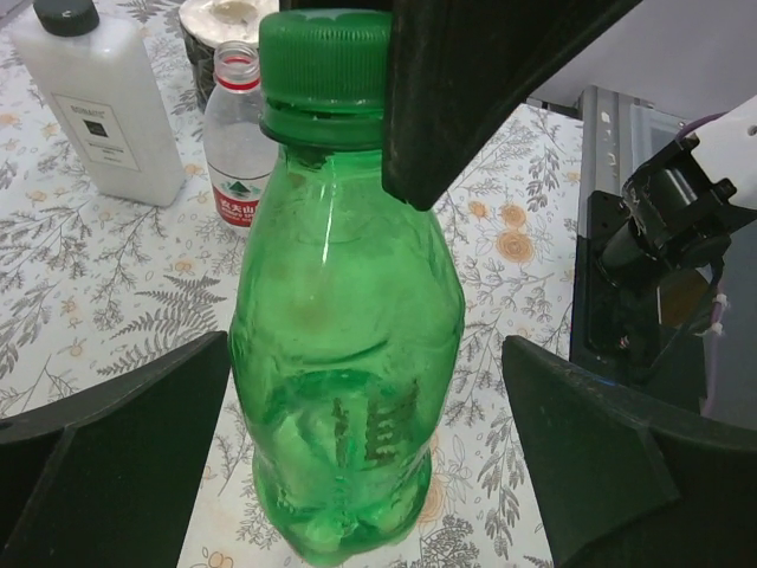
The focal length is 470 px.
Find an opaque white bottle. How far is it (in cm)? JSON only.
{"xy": [88, 62], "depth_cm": 31.1}
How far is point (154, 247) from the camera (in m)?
0.422
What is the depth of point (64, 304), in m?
0.386
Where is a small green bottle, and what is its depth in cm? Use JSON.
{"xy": [345, 334], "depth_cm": 9.5}
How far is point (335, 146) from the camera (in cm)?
8.1
